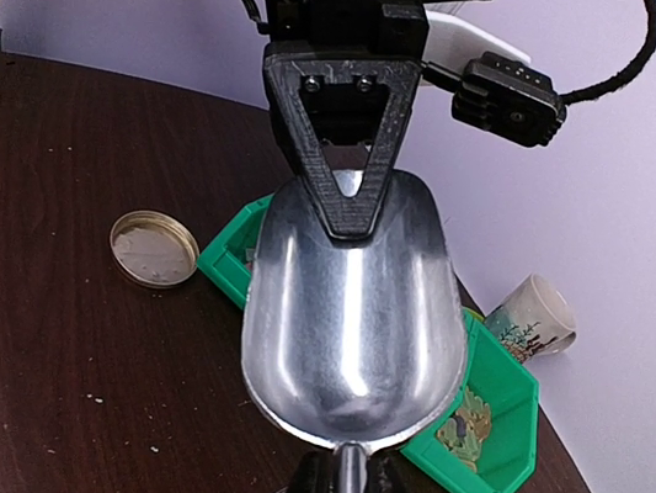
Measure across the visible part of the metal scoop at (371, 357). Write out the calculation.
True span ~ 6.4 cm
Edges: (242, 367), (466, 350)
Apparent span = sqrt((466 - 242)**2 + (367 - 350)**2) = 225 px
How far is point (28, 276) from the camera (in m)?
0.260
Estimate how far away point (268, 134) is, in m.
0.638
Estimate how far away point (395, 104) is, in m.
0.155
